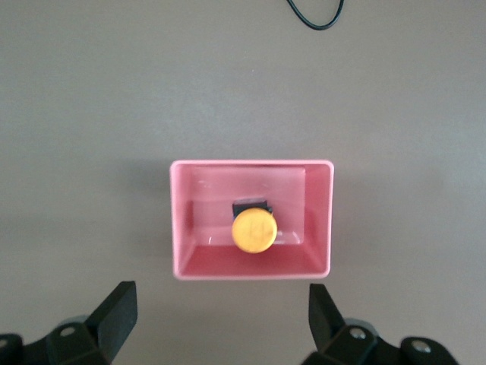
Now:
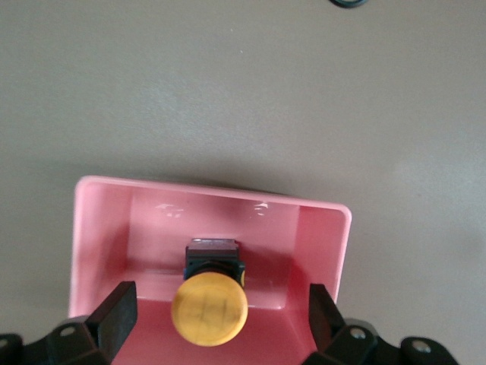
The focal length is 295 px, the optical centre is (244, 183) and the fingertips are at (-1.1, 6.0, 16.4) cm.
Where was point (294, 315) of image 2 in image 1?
[309, 243]
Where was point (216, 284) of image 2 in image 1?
[256, 213]
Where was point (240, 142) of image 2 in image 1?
[259, 131]
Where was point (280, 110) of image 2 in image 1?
[284, 106]
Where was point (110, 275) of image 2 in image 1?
[188, 227]
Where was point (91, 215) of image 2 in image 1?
[178, 185]
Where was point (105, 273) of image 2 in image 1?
[186, 224]
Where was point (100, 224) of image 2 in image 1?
[182, 192]
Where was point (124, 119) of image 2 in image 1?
[181, 126]
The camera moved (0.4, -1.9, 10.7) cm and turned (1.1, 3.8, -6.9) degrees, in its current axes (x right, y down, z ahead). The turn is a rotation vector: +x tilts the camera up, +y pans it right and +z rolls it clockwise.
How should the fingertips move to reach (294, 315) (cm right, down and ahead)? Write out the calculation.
In image 1: (309, 243)
Lens distortion: small
With the camera's turn undone = (309, 243) rotated by (-1.1, -3.8, 6.9) degrees = (281, 254)
Shift in y = 254 - 315 = -61 px
Pixels from centre = 254 - 183 = 71 px
Depth = (focal length · move down - pixels from centre · move ahead) / shift = (295 · (-1.9) - 71 · 10.7) / (-61) = (-560.5 - 759.7) / (-61) = -1320.2 / (-61) = 21.6 cm
Right of the camera = (x - centre x) · depth / focal length = (294 - 244) · 21.6 / 295 = 3.7 cm
Down from the camera = (y - centre y) · depth / focal length = (315 - 183) · 21.6 / 295 = 9.7 cm
Offset = (right, down, depth) - fingertips = (3.7, 9.7, 21.6) - (-1.1, 6.0, 16.4) = (4.8, 3.7, 5.2) cm
Between the fingers? no
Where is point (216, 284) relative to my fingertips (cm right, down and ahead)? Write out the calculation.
In image 1: (256, 213)
Lens distortion: small
With the camera's turn undone = (256, 213) rotated by (-1.1, -3.8, 6.9) degrees = (232, 219)
Shift in y = 219 - 284 = -65 px
Pixels from centre = 219 - 183 = 36 px
Depth = (focal length · move down - pixels from centre · move ahead) / shift = (295 · (-1.9) - 36 · 10.7) / (-65) = (-560.5 - 385.2) / (-65) = -945.7 / (-65) = 14.5 cm
Right of the camera = (x - centre x) · depth / focal length = (216 - 244) · 14.5 / 295 = -1.4 cm
Down from the camera = (y - centre y) · depth / focal length = (284 - 183) · 14.5 / 295 = 5.0 cm
Offset = (right, down, depth) - fingertips = (-1.4, 5.0, 14.5) - (-1.1, 6.0, 16.4) = (-0.3, -1.0, -1.9) cm
Between the fingers? maybe
